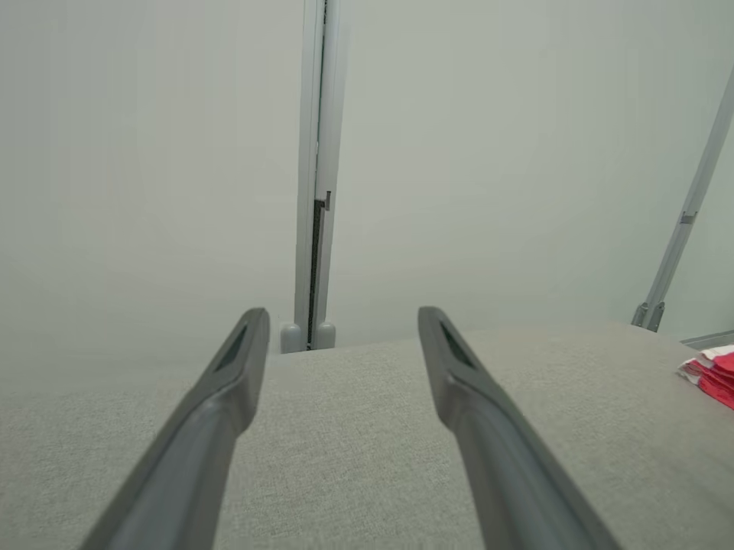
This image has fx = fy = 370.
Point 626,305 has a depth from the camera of 1.092 m.
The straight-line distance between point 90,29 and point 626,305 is 1.330 m.
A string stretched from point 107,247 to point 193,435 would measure 0.634 m.
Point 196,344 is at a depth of 0.678 m.
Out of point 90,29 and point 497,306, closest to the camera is point 90,29.
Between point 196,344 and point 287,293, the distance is 0.192 m.
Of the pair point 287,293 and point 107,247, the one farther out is point 287,293.
